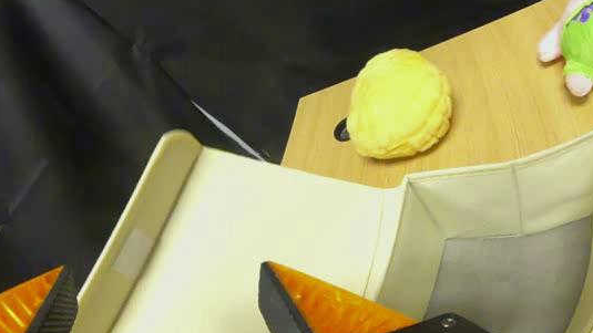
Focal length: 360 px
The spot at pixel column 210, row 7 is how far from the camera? approximately 746 mm
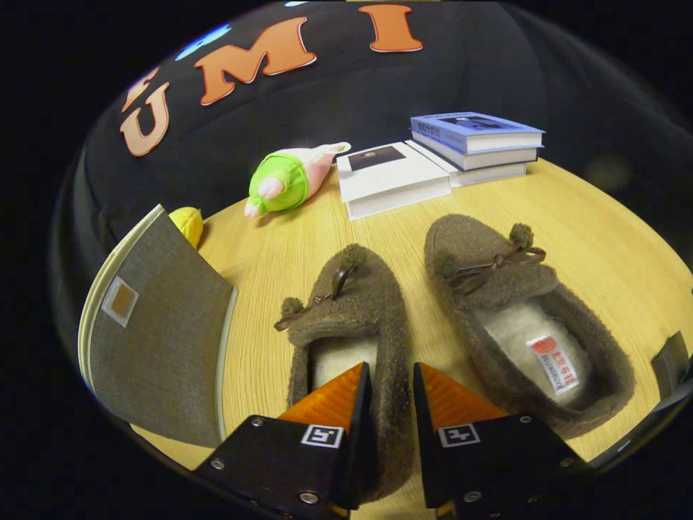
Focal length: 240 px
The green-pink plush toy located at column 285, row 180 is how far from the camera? approximately 354 mm
